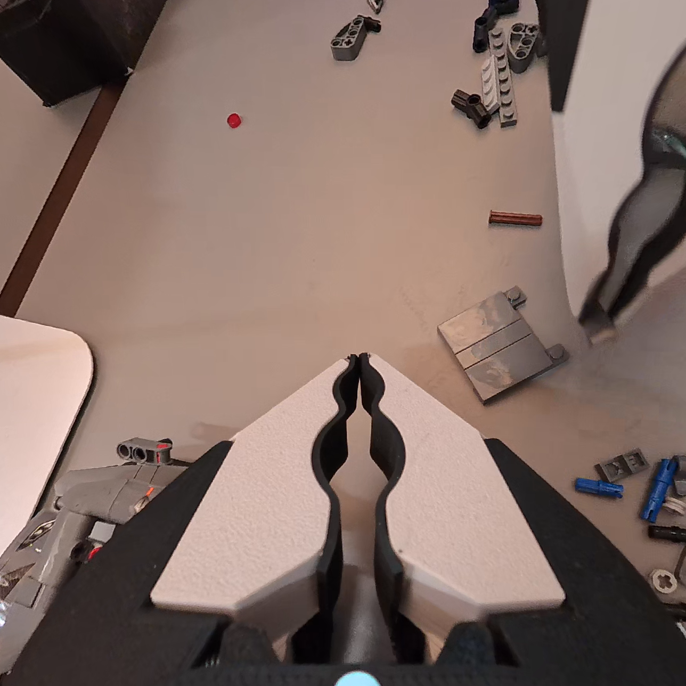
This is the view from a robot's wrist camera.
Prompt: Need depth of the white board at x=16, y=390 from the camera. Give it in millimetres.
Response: 243 mm

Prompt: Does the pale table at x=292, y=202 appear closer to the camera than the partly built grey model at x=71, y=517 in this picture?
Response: no

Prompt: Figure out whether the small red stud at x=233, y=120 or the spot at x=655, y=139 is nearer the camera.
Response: the spot at x=655, y=139

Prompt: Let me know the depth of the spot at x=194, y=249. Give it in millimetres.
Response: 255 mm

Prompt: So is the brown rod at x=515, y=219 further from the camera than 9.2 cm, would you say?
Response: yes

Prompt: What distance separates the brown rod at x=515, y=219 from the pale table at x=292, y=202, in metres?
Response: 0.118 m

